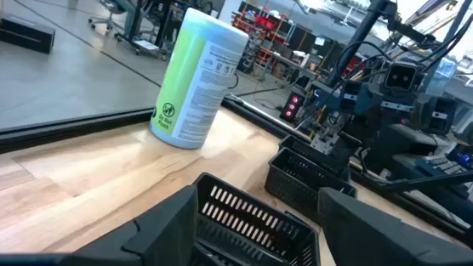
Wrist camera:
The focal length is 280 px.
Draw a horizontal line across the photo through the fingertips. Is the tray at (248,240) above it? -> No
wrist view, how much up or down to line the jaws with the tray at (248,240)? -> Down 16.8 centimeters
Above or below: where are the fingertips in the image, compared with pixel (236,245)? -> Above
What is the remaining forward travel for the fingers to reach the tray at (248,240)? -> 18.6 centimeters
